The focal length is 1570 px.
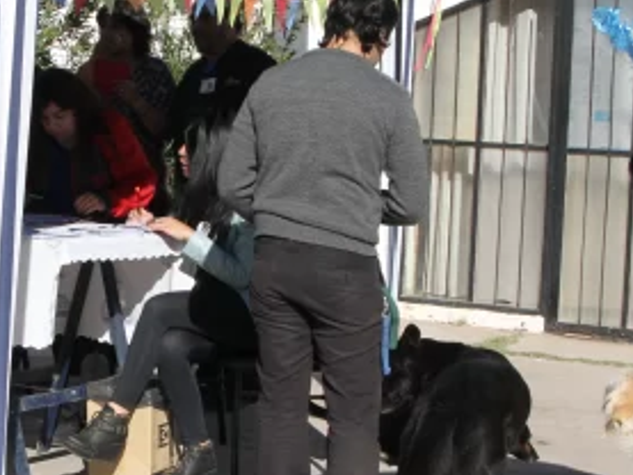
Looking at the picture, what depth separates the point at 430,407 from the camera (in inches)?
196

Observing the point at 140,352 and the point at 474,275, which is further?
the point at 474,275

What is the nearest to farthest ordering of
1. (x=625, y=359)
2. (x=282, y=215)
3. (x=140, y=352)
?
1. (x=282, y=215)
2. (x=140, y=352)
3. (x=625, y=359)

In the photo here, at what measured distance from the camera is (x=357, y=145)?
16.1 ft

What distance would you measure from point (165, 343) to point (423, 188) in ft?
4.33

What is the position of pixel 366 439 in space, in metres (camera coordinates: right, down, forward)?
(0.16, 0.65, 5.08)

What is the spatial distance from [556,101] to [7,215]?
585cm

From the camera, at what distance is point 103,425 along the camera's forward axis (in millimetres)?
5956

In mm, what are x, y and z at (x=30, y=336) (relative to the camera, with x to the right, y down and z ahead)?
(-1050, 367, 5718)

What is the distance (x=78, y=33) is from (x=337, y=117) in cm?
1032

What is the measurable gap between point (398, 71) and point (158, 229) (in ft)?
4.50

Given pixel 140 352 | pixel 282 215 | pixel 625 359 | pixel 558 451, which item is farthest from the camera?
pixel 625 359

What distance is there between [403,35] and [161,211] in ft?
4.35

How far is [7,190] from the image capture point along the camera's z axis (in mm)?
4517

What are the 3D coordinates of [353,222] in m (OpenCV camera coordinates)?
(0.11, -0.05, 4.90)

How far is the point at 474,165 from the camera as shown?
33.5ft

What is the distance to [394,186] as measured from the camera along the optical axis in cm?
506

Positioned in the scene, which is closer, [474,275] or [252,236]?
[252,236]

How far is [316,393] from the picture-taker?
24.6 ft

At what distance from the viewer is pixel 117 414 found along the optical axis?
596 cm

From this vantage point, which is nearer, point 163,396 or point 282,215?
point 282,215

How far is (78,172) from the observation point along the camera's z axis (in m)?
6.72

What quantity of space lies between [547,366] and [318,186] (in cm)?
445
